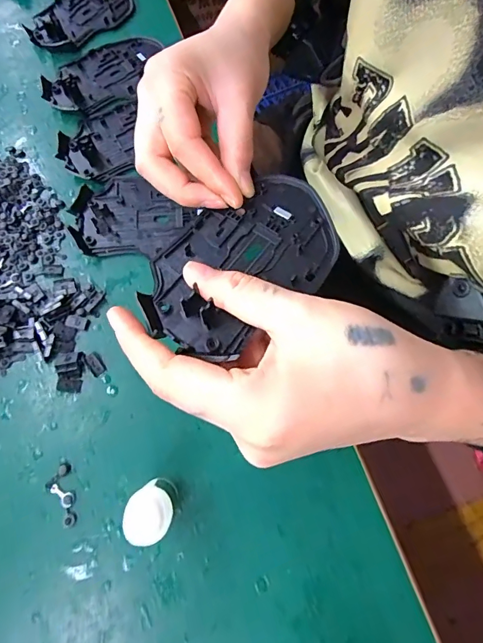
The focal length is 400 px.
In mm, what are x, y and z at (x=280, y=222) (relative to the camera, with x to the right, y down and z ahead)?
(21, -60, 213)

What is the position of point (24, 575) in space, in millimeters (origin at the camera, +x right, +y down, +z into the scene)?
(-114, 121, 242)

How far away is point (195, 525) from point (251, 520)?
0.03m

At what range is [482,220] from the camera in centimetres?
19.6

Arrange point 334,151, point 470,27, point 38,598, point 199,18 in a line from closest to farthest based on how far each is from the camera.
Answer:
point 470,27, point 38,598, point 334,151, point 199,18

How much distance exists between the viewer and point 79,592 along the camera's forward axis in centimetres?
24.2

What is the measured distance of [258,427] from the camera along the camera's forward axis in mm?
161

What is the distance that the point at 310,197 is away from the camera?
0.718 ft

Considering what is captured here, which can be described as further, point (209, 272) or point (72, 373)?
point (72, 373)

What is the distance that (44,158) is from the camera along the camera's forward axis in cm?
28.9

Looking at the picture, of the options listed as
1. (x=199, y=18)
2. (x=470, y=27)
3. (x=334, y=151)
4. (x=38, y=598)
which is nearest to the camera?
(x=470, y=27)

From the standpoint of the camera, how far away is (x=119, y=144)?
11.57 inches

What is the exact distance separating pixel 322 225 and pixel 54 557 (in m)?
0.23

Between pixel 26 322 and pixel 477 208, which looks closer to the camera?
pixel 477 208

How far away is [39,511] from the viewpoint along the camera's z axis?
0.813 feet

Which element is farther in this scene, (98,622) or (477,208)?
(98,622)

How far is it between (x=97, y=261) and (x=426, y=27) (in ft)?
0.81

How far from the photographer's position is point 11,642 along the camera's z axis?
0.774 feet

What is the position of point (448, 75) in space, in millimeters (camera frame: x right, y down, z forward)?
(105, -128, 180)

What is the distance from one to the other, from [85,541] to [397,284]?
279 millimetres

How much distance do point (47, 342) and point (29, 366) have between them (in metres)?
0.02

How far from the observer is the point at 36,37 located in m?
0.31

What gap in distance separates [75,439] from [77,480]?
0.068 feet
